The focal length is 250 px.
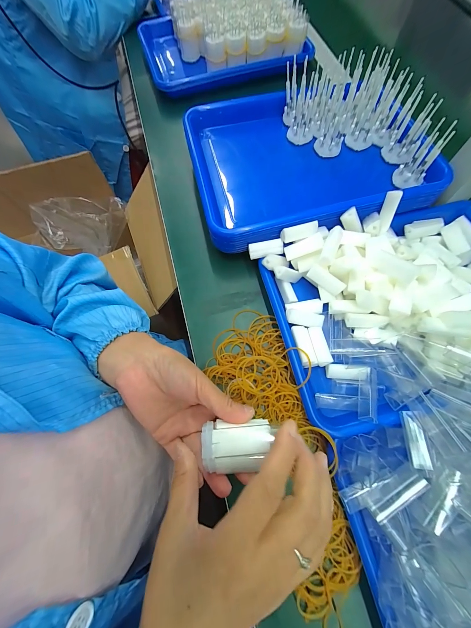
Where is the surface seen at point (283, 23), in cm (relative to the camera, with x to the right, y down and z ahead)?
(9.1, -55.3, 47.1)

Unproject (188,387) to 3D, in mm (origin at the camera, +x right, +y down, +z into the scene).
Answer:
(-40, 64, 213)

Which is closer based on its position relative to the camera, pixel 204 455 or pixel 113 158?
pixel 204 455

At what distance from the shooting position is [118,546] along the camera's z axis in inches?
8.15

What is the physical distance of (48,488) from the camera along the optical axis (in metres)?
0.168

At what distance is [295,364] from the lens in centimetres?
28.3

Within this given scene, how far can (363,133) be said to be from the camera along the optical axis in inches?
14.64

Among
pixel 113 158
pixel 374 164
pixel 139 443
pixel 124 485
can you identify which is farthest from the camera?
pixel 113 158

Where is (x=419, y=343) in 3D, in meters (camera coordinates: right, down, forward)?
(0.214, 0.034, 0.288)

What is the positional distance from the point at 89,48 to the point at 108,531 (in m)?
0.932

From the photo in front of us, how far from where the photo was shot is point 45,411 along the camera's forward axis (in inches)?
6.87

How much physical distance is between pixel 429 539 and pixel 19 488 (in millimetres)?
312

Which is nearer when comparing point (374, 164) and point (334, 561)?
point (334, 561)

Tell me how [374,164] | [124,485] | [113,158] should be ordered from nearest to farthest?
[124,485] < [374,164] < [113,158]

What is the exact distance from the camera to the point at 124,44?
60.8cm

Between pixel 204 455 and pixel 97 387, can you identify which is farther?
pixel 97 387

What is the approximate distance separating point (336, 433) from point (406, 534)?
90 millimetres

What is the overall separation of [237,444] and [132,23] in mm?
915

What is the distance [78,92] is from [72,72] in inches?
1.79

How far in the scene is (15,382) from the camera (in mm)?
163

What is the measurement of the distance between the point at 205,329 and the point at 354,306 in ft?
0.629

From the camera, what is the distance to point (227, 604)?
132 millimetres

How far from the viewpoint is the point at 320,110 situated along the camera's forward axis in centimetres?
37.8
